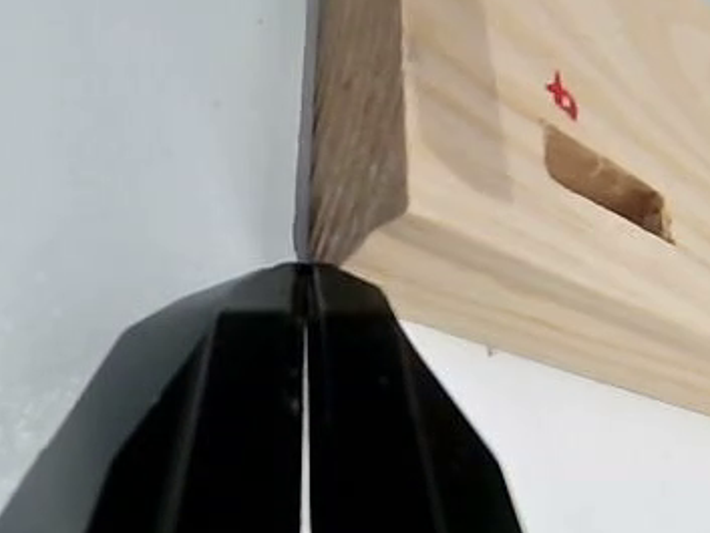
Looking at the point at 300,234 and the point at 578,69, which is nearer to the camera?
the point at 300,234

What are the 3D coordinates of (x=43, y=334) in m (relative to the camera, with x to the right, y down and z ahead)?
(-0.041, 0.009, 0.078)

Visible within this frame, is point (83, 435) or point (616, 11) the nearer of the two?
point (83, 435)

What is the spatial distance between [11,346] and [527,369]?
9.9 centimetres

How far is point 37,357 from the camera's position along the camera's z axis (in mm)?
77

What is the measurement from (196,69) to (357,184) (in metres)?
0.04

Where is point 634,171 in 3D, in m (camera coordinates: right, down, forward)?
(0.060, -0.020, 0.135)

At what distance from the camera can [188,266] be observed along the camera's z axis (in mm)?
95

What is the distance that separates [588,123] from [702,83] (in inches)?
3.31

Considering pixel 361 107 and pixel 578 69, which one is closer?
pixel 361 107

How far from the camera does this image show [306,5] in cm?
13.3

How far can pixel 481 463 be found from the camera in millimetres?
66

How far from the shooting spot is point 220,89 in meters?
0.11

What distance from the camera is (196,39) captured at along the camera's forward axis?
11.1cm

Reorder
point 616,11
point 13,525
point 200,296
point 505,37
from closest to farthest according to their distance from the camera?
point 13,525, point 200,296, point 505,37, point 616,11

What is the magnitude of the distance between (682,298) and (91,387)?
110 mm

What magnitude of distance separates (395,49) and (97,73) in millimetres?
50

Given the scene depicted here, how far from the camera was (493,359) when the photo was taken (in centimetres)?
12.8

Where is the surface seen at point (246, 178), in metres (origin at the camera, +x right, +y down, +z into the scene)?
(-0.019, -0.016, 0.107)

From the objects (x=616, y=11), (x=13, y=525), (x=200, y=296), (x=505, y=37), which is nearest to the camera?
(x=13, y=525)

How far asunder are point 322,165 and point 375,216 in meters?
0.02

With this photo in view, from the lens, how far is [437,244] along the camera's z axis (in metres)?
0.10

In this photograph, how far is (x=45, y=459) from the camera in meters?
0.07
